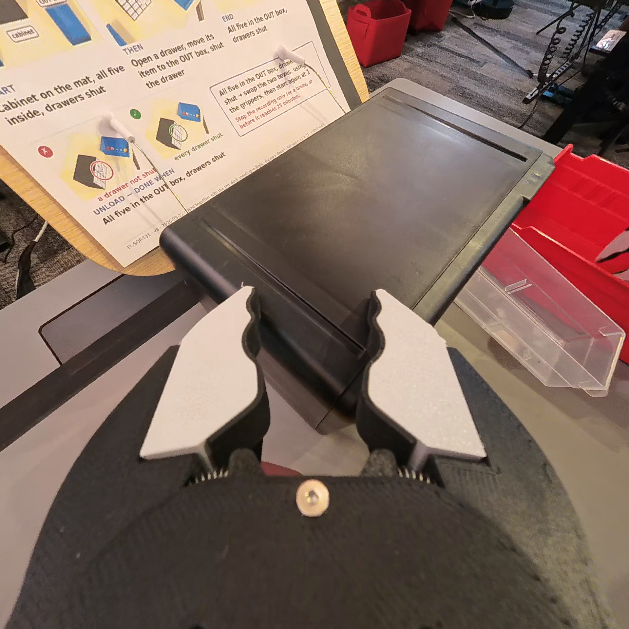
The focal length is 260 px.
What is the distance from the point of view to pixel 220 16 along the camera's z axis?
0.706 feet

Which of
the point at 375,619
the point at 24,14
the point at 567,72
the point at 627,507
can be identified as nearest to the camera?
the point at 375,619

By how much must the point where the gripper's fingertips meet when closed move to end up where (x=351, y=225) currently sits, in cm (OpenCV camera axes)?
(2.3, -4.6, 2.6)

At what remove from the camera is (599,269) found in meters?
0.301

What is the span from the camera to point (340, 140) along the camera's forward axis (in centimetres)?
20.9

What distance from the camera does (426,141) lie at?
8.32 inches

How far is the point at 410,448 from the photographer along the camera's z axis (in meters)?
0.063

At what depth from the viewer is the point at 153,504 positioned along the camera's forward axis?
0.168 ft

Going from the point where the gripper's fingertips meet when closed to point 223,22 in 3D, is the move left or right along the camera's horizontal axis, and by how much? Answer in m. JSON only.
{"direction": "left", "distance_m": 0.075}

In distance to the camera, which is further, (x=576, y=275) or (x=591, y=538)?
(x=576, y=275)

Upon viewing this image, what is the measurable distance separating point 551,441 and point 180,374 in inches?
16.62

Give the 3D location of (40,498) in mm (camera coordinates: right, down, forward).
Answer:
(-285, 191, 274)

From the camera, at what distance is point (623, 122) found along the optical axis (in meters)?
1.559

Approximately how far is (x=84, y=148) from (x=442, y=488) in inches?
10.49

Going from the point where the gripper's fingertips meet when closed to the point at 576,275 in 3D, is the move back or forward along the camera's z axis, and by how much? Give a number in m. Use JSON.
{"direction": "forward", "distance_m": 0.185}

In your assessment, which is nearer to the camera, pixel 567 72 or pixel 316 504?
pixel 316 504

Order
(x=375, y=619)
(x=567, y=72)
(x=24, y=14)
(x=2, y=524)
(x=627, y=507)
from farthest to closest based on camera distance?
(x=567, y=72)
(x=627, y=507)
(x=2, y=524)
(x=24, y=14)
(x=375, y=619)

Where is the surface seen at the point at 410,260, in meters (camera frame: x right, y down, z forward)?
(0.058, -0.032, 0.157)

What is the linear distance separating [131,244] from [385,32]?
2864 millimetres

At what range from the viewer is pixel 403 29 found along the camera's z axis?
2091 mm

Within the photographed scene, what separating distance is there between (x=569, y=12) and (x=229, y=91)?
4.001 meters

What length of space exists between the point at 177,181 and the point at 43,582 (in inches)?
9.23

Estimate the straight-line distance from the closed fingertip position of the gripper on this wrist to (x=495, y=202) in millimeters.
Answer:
147

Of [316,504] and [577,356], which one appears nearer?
[316,504]

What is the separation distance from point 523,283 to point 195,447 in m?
0.408

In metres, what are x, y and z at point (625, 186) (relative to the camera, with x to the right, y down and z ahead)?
(0.460, -0.190, 0.391)

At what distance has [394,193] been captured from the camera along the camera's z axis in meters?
0.183
